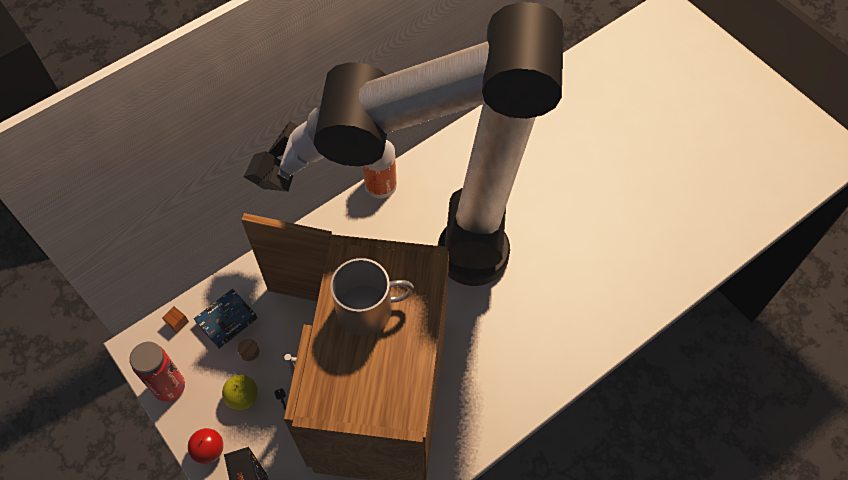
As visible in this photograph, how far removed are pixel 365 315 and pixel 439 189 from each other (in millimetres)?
580

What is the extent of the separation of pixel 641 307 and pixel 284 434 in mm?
715

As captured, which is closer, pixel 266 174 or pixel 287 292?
pixel 266 174

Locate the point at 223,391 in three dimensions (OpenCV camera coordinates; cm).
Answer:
(-35.8, 27.0, 155.1)

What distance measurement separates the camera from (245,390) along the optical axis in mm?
1543

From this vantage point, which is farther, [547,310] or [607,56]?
[607,56]

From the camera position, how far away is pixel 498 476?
2378 millimetres

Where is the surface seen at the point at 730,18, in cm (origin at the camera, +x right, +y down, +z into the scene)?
(69.8, -50.4, 197.7)

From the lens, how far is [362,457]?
4.559ft

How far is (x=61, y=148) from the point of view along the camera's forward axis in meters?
1.68

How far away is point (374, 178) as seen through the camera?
1.73m

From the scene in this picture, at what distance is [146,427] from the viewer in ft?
8.04

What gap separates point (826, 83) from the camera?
185.2 centimetres

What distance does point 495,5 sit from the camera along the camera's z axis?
2.29 metres

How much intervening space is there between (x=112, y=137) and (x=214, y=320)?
1.445 ft

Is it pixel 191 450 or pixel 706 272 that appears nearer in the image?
pixel 191 450

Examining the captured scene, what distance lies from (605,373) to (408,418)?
487 mm
